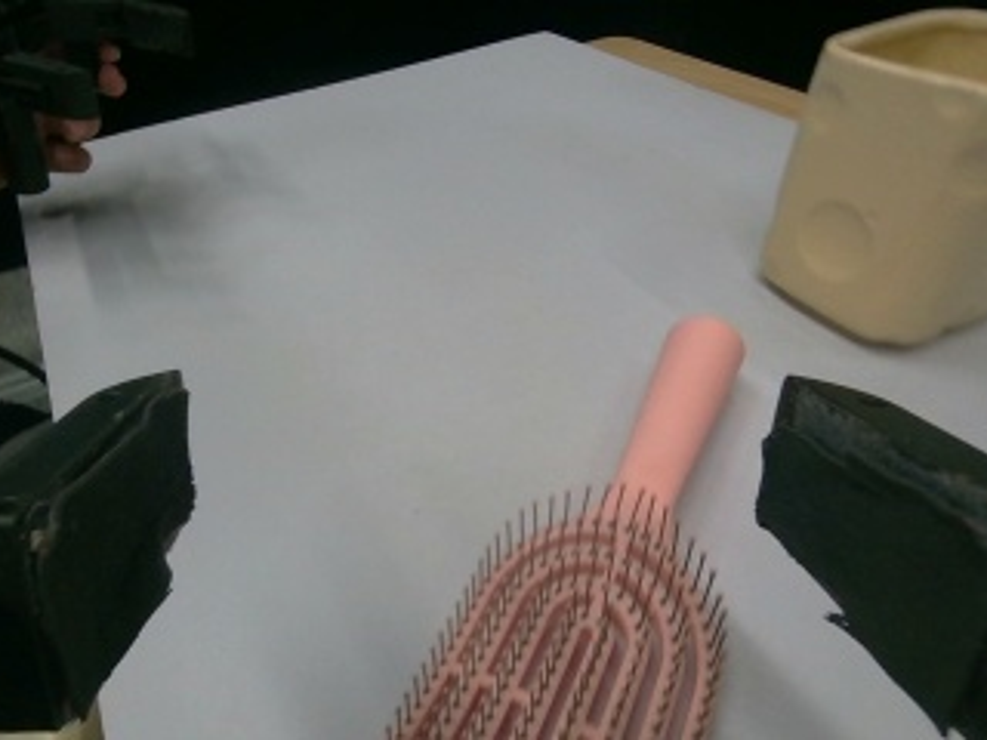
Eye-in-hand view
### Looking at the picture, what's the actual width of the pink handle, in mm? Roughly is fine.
23 millimetres

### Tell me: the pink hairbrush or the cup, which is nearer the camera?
The pink hairbrush

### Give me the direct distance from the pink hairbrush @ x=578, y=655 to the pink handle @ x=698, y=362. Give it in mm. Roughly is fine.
119 millimetres

